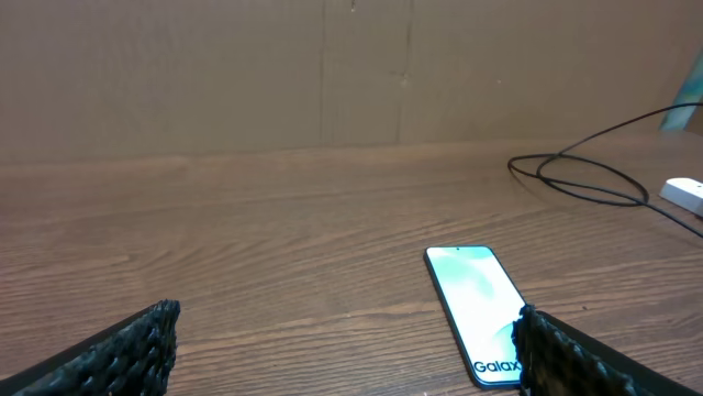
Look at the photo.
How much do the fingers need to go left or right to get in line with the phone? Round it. right: 5 inches
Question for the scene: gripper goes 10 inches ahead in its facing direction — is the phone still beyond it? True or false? false
